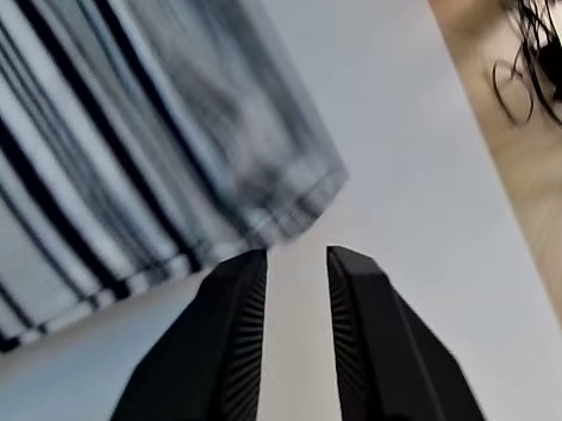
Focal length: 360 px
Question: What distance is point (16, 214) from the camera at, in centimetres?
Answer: 10.3 cm.

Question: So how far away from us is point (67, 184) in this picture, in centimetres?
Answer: 10.8 cm.

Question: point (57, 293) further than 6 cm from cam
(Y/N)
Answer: Y.

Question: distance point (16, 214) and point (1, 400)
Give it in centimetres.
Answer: 4.7 cm.

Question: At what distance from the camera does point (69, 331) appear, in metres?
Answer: 0.106 m.

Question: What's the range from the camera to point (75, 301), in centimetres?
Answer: 10.8 cm.

